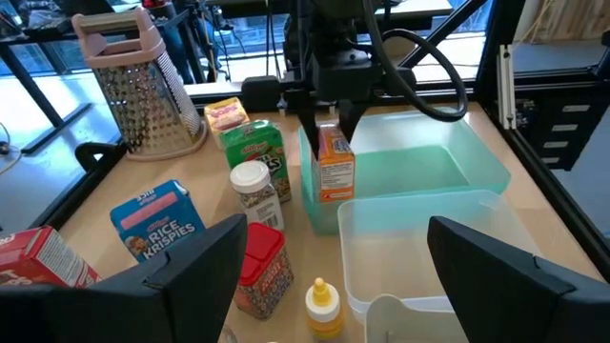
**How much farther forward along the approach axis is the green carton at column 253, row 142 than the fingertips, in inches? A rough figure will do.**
Around 11 inches

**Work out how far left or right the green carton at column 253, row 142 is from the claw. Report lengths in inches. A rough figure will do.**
3 inches left

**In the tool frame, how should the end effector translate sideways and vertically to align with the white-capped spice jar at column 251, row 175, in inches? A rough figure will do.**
3 inches left and 3 inches down

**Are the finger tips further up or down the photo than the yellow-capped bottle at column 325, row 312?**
Up

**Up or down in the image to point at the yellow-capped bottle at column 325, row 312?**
Down

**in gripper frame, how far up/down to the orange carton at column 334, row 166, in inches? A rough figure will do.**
2 inches down

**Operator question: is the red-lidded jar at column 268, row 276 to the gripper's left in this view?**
Yep

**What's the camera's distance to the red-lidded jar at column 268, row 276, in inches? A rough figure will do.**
Around 12 inches

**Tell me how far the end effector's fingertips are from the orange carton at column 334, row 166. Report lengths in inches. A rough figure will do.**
Around 9 inches

